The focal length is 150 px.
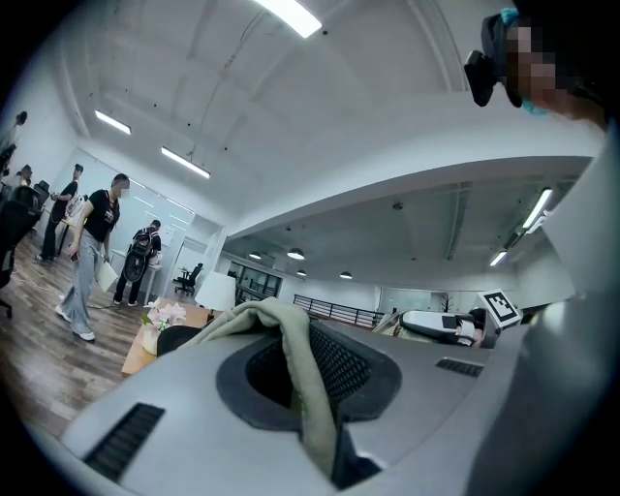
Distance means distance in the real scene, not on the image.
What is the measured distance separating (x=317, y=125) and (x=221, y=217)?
11.100ft

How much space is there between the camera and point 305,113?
187.6cm

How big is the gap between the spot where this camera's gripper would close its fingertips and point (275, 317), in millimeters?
35

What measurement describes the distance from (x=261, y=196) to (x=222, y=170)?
1578 millimetres

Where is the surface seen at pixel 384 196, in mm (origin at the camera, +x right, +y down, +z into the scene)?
(734, -501, 1251)

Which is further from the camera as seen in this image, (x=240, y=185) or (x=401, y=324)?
(x=240, y=185)

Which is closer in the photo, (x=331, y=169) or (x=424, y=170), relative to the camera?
(x=424, y=170)

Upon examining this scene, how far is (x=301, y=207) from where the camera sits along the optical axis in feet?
5.997

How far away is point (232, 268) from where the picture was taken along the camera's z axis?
6.187 metres

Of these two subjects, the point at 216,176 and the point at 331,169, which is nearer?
the point at 331,169

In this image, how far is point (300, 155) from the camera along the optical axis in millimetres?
2567

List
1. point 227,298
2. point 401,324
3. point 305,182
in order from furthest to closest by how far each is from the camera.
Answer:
point 305,182
point 227,298
point 401,324

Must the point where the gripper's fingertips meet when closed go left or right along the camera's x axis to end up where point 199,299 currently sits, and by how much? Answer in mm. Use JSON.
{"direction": "left", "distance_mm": 534}

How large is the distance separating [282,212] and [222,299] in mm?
1681

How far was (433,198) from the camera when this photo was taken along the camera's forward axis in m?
2.338

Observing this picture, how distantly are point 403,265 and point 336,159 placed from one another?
5017 millimetres

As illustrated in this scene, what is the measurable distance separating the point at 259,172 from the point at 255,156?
1.661 ft

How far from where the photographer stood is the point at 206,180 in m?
3.373

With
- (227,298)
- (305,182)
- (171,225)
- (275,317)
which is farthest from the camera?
(171,225)

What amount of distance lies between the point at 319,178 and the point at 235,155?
252.7 cm

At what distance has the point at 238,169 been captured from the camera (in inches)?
131.68

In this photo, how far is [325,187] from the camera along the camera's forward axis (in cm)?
163.8

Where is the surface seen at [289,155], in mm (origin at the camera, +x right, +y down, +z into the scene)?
(-372, -1969, 2762)

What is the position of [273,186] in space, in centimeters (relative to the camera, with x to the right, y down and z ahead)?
(-69.5, -130.9, 288.9)

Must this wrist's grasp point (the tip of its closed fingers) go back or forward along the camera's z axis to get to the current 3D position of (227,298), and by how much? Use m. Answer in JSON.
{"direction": "forward", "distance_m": 0.543}

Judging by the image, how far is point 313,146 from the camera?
7.790 feet

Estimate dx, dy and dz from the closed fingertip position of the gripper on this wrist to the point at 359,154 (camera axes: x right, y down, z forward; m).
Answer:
(0.614, -1.162, 1.377)
